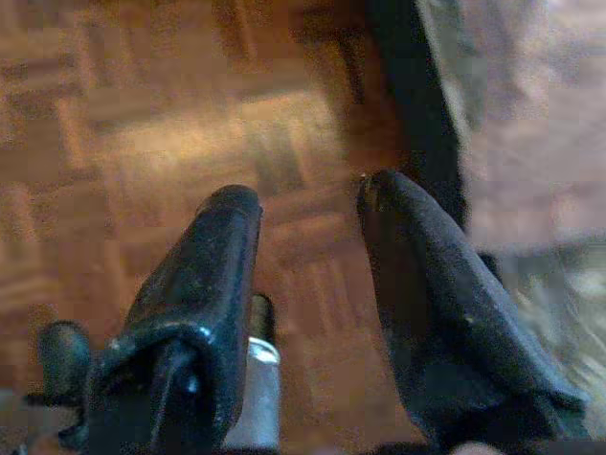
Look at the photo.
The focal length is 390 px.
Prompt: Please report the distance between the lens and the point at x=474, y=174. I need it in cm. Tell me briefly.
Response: The depth of the point at x=474, y=174 is 41.3 cm.

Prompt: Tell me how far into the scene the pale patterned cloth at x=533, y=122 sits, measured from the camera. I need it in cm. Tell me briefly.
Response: The pale patterned cloth at x=533, y=122 has a depth from the camera of 34.6 cm.

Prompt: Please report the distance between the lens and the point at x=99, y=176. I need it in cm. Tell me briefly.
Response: The z-distance from the camera to the point at x=99, y=176 is 64.9 cm.

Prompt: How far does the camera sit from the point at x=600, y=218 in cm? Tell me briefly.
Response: The camera is separated from the point at x=600, y=218 by 33.7 cm.

